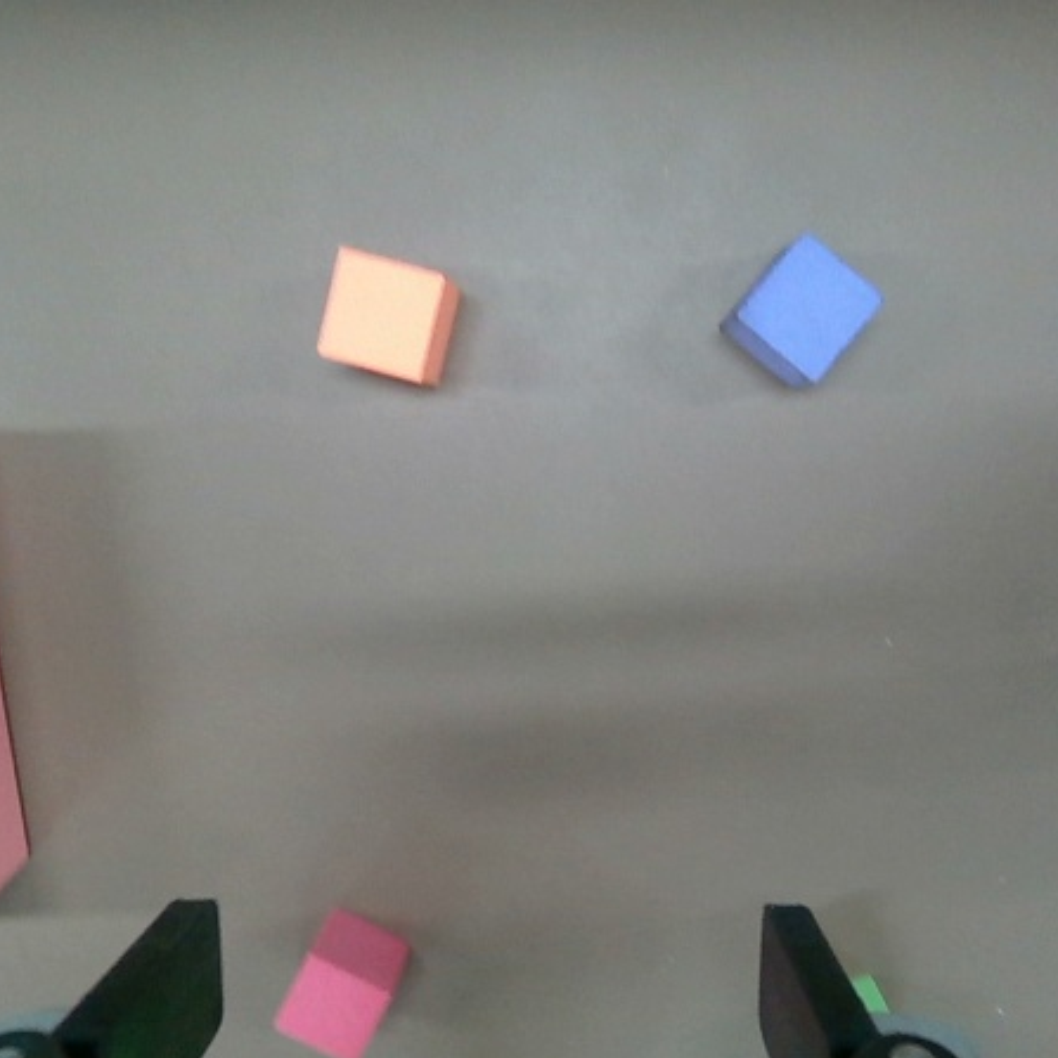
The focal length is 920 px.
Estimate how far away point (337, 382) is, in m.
0.575
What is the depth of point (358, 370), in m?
0.574
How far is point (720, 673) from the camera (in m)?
0.597
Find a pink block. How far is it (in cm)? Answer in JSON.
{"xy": [342, 992], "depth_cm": 58.2}
